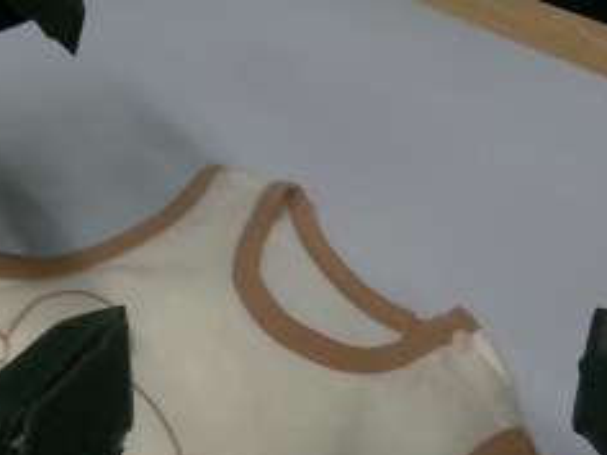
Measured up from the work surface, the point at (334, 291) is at 0 millimeters.
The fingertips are 105 millimeters off the work surface.
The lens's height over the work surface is 198 millimeters.
